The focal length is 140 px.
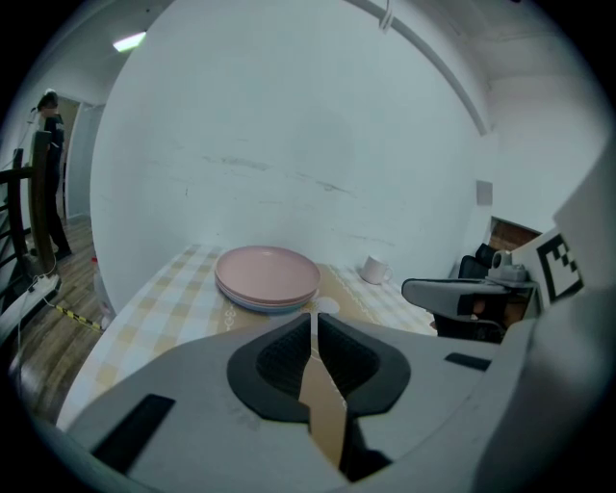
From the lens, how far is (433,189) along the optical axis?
0.614 meters

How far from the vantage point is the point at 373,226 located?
0.575 meters

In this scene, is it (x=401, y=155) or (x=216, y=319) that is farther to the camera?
(x=401, y=155)

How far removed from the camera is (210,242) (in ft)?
1.370

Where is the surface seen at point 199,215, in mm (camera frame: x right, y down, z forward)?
(-347, -90, 382)

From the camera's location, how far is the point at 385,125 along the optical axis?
1.434 ft

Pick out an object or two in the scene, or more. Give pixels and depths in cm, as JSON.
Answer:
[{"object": "pink plates", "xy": [269, 275], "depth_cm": 36.9}]

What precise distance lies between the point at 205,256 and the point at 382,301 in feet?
1.781

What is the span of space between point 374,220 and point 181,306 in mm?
653

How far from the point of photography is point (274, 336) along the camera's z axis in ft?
0.233

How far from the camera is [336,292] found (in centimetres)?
39.6

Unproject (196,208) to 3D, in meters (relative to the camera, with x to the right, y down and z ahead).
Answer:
(-0.353, -0.110, 0.373)

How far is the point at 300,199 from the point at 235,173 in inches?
8.58

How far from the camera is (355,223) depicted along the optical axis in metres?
0.545

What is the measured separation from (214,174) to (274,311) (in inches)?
16.24

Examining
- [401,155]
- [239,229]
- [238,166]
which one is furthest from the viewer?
[401,155]

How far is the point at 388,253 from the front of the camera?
64.9 cm

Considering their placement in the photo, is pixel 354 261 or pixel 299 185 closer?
pixel 299 185
